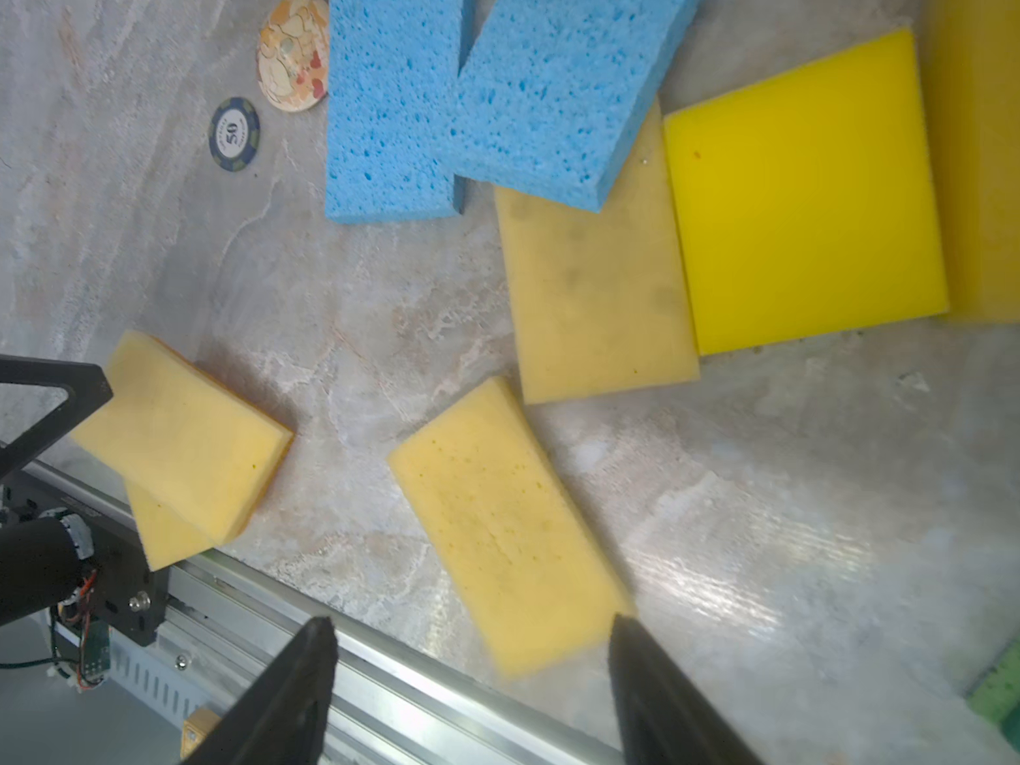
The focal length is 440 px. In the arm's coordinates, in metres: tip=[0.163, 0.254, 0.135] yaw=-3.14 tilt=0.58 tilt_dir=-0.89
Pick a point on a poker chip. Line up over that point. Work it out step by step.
Poker chip: at (236, 121)
Going straight down, the gripper lands at: (558, 506)
Offset right in the image: about -0.197 m
Offset up in the image: about 0.200 m
Image right, in the arm's axes = (cos(yaw), sin(yaw)) = (cos(-3.14), sin(-3.14)) = (-1.000, -0.002)
Image up, in the arm's axes = (-sin(yaw), cos(yaw)) = (0.002, -1.000)
Move = offset right * image right + offset up * image up = -0.197 * (-1.000, -0.002) + 0.200 * (0.002, -1.000) = (0.197, -0.200) m
Goal = tip + move = (0.163, 0.254) + (0.197, -0.200) = (0.360, 0.054) m
Distance to move = sqrt(0.197^2 + (-0.200)^2) = 0.281 m
Already lined up (within 0.02 m)? 0.281 >= 0.02, so no
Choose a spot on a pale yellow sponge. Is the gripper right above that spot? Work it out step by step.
Pale yellow sponge: at (597, 286)
Going straight down, the gripper lands at: (558, 506)
Offset right in the image: about 0.017 m
Offset up in the image: about 0.088 m
Image right, in the arm's axes = (cos(yaw), sin(yaw)) = (cos(-3.14), sin(-3.14)) = (-1.000, -0.002)
Image up, in the arm's axes = (-sin(yaw), cos(yaw)) = (0.002, -1.000)
Move = offset right * image right + offset up * image up = 0.017 * (-1.000, -0.002) + 0.088 * (0.002, -1.000) = (-0.017, -0.088) m
Goal = tip + move = (0.163, 0.254) + (-0.017, -0.088) = (0.146, 0.166) m
Distance to move = sqrt((-0.017)^2 + (-0.088)^2) = 0.090 m
Lined up (within 0.02 m)? 0.090 >= 0.02, so no
